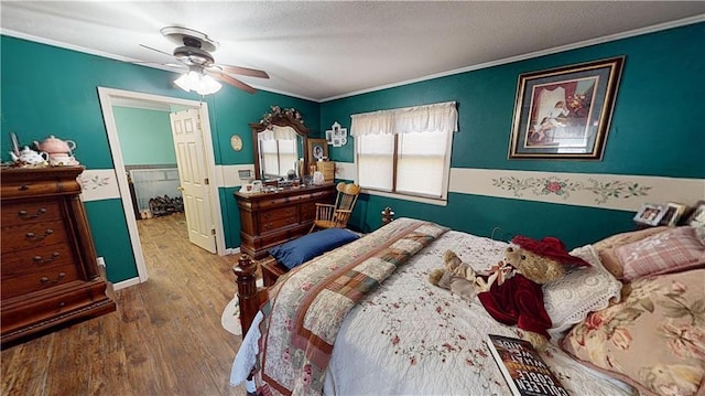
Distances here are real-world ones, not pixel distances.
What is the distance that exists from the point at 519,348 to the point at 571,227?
79.5 inches

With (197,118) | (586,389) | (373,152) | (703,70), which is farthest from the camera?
(373,152)

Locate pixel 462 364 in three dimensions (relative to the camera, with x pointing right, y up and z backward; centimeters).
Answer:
(38, -58, -79)

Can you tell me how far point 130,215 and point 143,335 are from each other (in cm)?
130

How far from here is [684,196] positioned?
1.71 metres

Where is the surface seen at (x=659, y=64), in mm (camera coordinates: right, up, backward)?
(2317, 1007, -1704)

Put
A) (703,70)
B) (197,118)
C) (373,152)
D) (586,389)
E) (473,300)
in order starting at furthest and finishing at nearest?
(373,152)
(197,118)
(703,70)
(473,300)
(586,389)

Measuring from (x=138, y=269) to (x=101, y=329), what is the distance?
2.50 feet

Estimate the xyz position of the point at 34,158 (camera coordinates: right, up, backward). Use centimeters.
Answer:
(-242, 30, -171)

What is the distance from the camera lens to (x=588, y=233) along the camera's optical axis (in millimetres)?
2107

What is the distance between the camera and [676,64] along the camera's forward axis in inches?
65.1

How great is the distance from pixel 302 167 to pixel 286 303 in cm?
299

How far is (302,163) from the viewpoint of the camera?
12.6 feet

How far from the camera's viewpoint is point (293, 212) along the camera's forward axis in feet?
11.1

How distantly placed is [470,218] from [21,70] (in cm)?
431

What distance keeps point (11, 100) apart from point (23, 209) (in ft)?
2.83

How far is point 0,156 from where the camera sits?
1.72 m

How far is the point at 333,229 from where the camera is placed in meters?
2.23

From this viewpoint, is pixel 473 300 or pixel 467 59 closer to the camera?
pixel 473 300

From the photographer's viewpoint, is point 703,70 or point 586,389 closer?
point 586,389

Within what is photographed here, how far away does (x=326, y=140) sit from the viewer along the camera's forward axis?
3998mm

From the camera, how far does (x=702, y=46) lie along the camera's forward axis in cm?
157

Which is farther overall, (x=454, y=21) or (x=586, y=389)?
(x=454, y=21)
